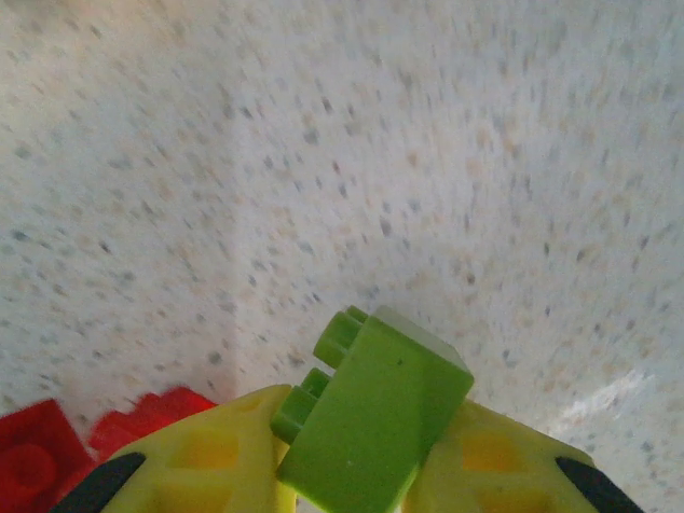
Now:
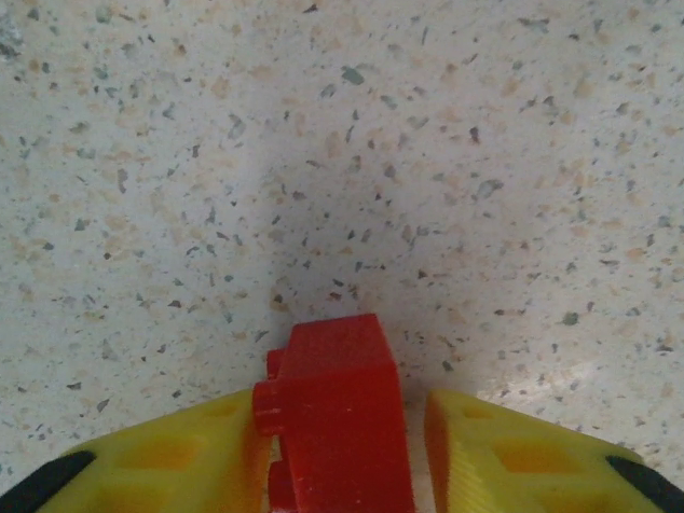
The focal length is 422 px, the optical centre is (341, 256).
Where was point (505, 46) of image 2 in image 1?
[107, 184]
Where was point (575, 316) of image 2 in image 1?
[217, 355]
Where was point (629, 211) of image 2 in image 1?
[228, 265]
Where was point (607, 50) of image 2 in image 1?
[174, 162]
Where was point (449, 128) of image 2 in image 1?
[87, 249]
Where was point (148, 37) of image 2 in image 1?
out of view
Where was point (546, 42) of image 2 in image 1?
[132, 172]
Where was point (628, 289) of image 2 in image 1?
[249, 323]
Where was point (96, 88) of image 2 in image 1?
out of view
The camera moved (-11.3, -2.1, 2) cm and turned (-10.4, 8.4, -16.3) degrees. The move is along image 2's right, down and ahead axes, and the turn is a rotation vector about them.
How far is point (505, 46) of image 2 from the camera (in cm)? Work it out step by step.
In image 1: (107, 184)
Lens distortion: small
With the camera's turn undone = (107, 184) rotated by (10.4, -8.4, 16.3) degrees = (47, 6)
Parallax in x = 47 - 505 = -458 px
Pixels from centre = 47 - 341 = -294 px
Depth = (focal length · move right - pixels from centre · move ahead) / parallax = (422 · (-11.3) - (-294) · 2) / (-458) = (-4768.6 - (-588)) / (-458) = -4180.6 / (-458) = 9.1 cm
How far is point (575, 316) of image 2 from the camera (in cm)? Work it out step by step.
In image 1: (217, 355)
Lens distortion: small
With the camera's turn undone = (217, 355) rotated by (10.4, -8.4, 16.3) degrees = (137, 232)
Parallax in x = 137 - 575 = -438 px
Pixels from centre = 137 - 341 = -204 px
Depth = (focal length · move right - pixels from centre · move ahead) / parallax = (422 · (-11.3) - (-204) · 2) / (-438) = (-4768.6 - (-408)) / (-438) = -4360.6 / (-438) = 10.0 cm
